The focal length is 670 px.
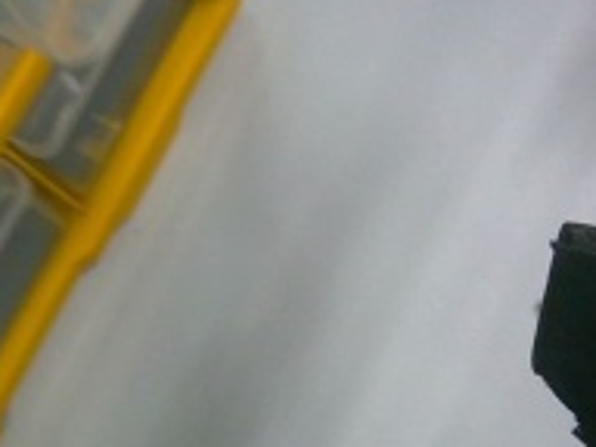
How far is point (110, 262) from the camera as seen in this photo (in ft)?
1.014

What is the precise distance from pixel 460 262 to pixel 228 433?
12.4cm

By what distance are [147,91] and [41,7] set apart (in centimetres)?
10.2

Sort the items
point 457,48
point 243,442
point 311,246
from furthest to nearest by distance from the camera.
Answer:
1. point 457,48
2. point 311,246
3. point 243,442

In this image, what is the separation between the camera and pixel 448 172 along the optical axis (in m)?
0.313

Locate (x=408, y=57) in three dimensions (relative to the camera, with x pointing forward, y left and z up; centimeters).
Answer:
(32.8, -5.0, 7.8)

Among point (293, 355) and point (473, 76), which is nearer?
point (293, 355)

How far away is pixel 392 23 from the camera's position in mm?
334

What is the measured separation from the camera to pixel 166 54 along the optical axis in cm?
30.5

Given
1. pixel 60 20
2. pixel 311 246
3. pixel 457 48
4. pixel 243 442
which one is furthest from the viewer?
pixel 457 48

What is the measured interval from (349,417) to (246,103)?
151 mm

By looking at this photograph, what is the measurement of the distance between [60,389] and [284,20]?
0.683 feet

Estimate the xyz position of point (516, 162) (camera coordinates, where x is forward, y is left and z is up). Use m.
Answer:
(0.313, -0.093, 0.026)

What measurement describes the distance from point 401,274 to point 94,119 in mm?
147

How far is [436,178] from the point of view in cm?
31.3

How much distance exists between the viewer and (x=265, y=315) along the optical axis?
0.984ft

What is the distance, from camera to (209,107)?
1.072 feet

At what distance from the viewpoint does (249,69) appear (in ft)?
1.086

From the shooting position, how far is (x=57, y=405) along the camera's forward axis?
29.2cm

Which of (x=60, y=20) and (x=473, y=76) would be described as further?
(x=473, y=76)

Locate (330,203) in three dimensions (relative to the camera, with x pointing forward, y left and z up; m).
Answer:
(0.312, -0.014, 0.009)
